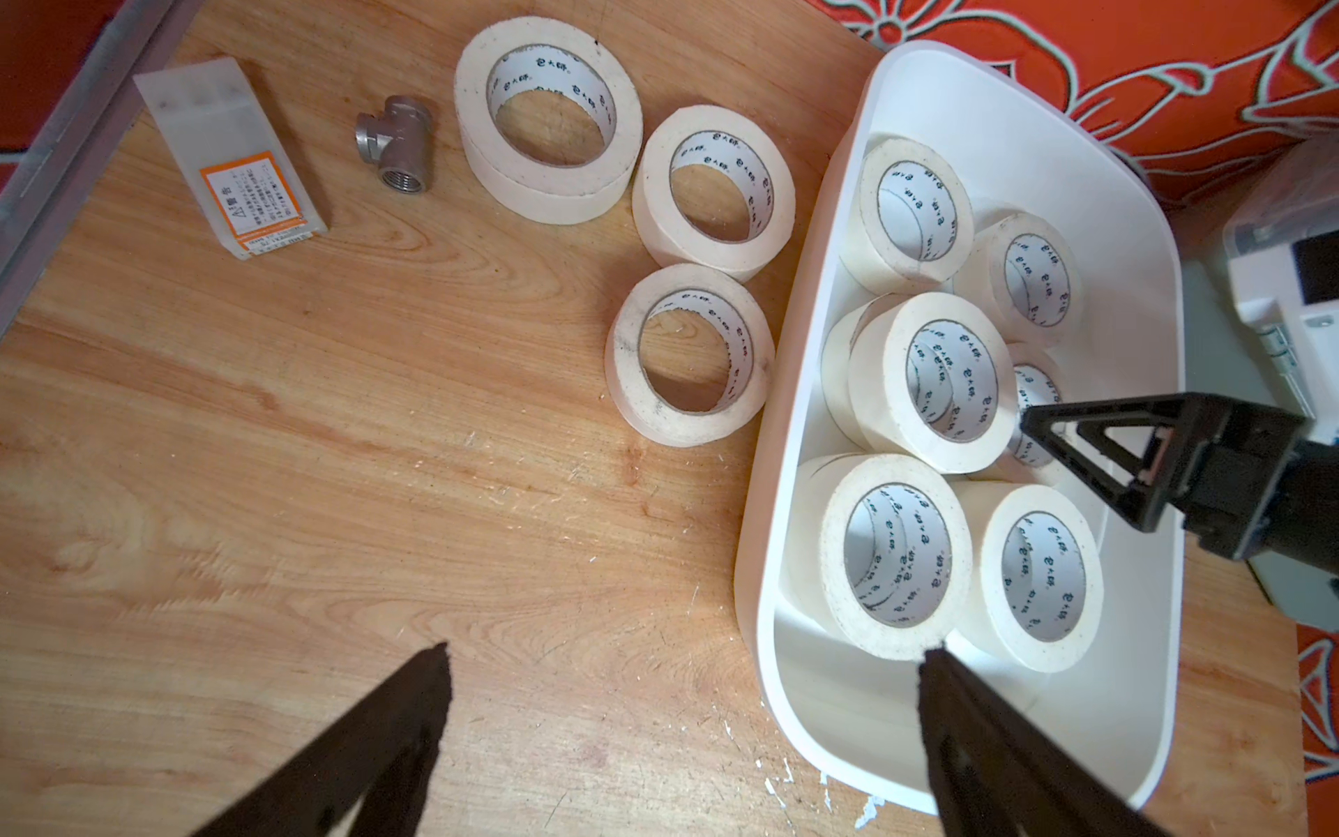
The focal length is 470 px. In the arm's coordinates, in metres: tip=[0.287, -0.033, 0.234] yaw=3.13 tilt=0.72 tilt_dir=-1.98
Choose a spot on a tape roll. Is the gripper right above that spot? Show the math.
Tape roll: at (532, 54)
Spot straight below the gripper: (567, 555)
Gap right in the image ≈ -0.039 m
Gap up in the image ≈ 0.303 m
Image right, in the arm's axes = (cos(yaw), sin(yaw)) = (cos(3.13), sin(3.13)) = (-1.000, 0.012)
Image up, in the arm's axes = (-sin(yaw), cos(yaw)) = (-0.012, -1.000)
Move = gap right × image right + gap up × image up = -0.039 × (-1.000, 0.012) + 0.303 × (-0.012, -1.000) = (0.035, -0.303) m
Goal = tip + move = (0.287, -0.033) + (0.035, -0.303) = (0.322, -0.336) m
Distance to move = √(0.035² + (-0.303)²) = 0.305 m
Lined up (within 0.02 m)? 0.305 ≥ 0.02, so no
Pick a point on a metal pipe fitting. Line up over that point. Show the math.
Metal pipe fitting: at (392, 134)
Spot straight below the gripper: (567, 555)
Gap right in the image ≈ -0.114 m
Gap up in the image ≈ 0.233 m
Image right, in the arm's axes = (cos(yaw), sin(yaw)) = (cos(3.13), sin(3.13)) = (-1.000, 0.012)
Image up, in the arm's axes = (-sin(yaw), cos(yaw)) = (-0.012, -1.000)
Move = gap right × image right + gap up × image up = -0.114 × (-1.000, 0.012) + 0.233 × (-0.012, -1.000) = (0.111, -0.234) m
Goal = tip + move = (0.287, -0.033) + (0.111, -0.234) = (0.398, -0.267) m
Distance to move = √(0.111² + (-0.234)²) = 0.259 m
Lined up to begin with (within 0.02 m)? 0.259 ≥ 0.02, so no
